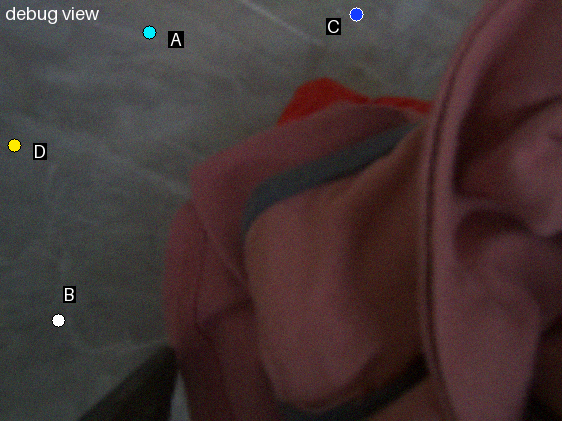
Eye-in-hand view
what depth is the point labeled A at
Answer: ~266 millimetres
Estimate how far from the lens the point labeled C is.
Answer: ~317 millimetres
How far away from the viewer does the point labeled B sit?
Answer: ~180 millimetres
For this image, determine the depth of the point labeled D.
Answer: ~214 millimetres
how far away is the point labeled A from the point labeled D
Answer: ~135 millimetres
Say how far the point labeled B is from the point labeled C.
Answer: ~374 millimetres
